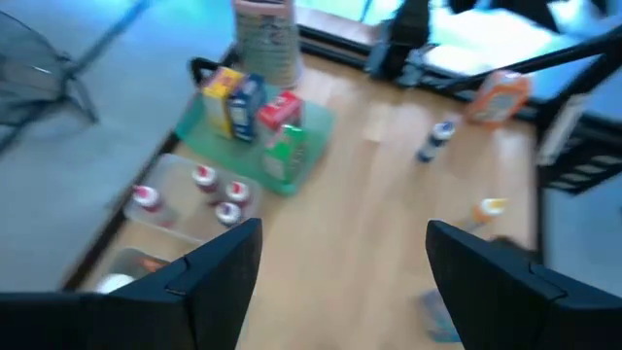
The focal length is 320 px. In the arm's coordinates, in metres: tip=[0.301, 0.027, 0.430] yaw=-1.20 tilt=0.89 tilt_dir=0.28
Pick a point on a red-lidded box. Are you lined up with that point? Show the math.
Red-lidded box: pixel (282, 112)
Going straight down, the gripper lands at: (292, 333)
Error right in the picture ≈ -0.033 m
Error up in the picture ≈ 0.325 m
Picture right, in the arm's axes = (cos(yaw), sin(yaw)) = (cos(-1.20), sin(-1.20)) = (0.362, -0.932)
Picture up, in the arm's axes = (-sin(yaw), cos(yaw)) = (0.932, 0.362)
Move = error right * picture right + error up * picture up = -0.033 * (0.362, -0.932) + 0.325 * (0.932, 0.362) = (0.291, 0.148) m
Target = tip + move = (0.301, 0.027) + (0.291, 0.148) = (0.592, 0.175) m
Distance to move = sqrt(0.291^2 + 0.148^2) = 0.326 m
Lined up (within 0.02 m)? 0.326 >= 0.02, so no
